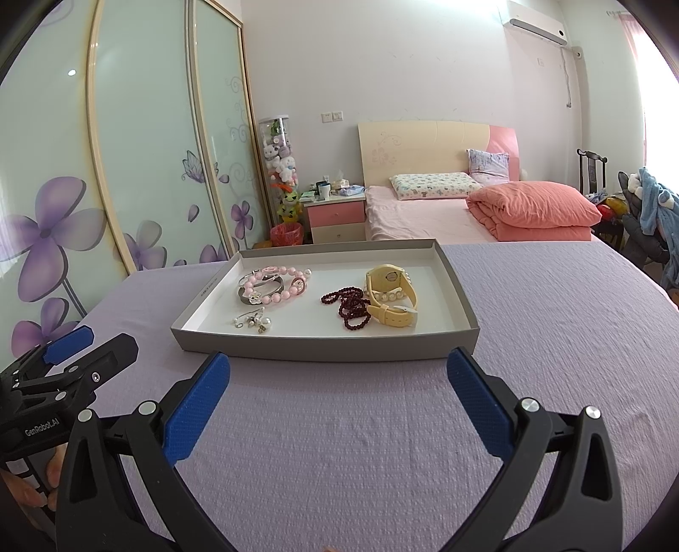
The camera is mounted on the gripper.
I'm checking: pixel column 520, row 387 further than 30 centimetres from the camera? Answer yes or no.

no

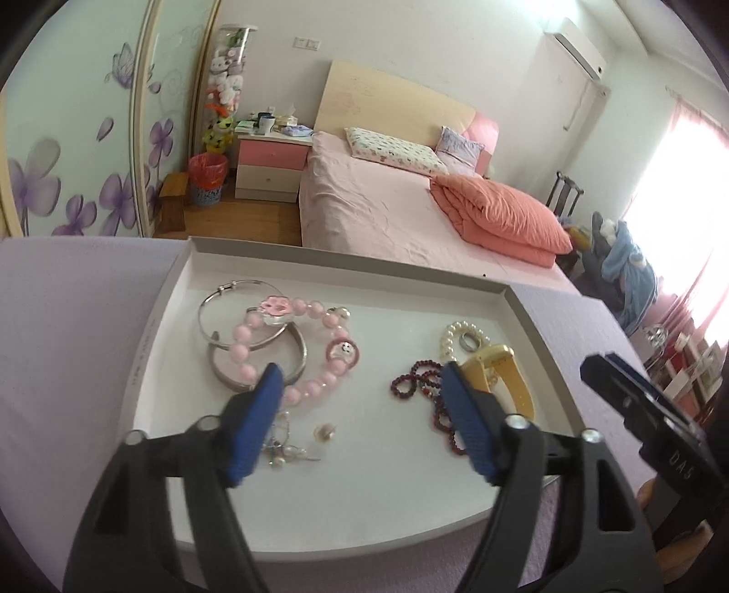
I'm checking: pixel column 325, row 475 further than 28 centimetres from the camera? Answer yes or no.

no

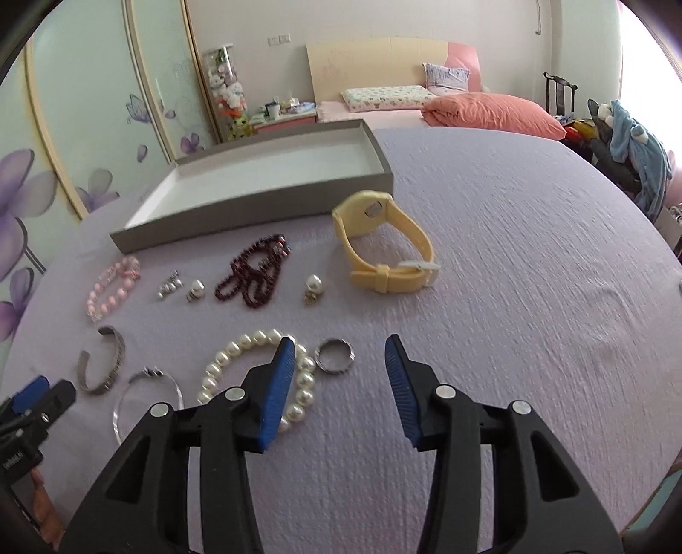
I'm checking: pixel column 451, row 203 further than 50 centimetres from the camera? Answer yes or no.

no

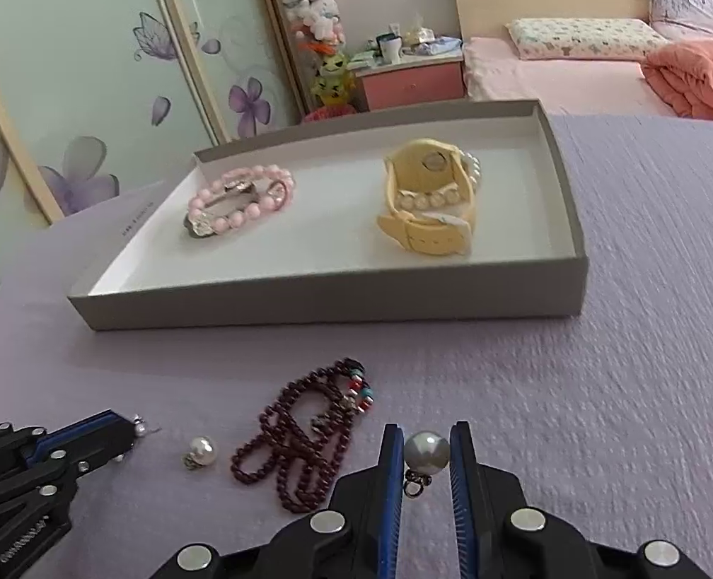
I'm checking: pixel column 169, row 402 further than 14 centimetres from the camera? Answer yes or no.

yes

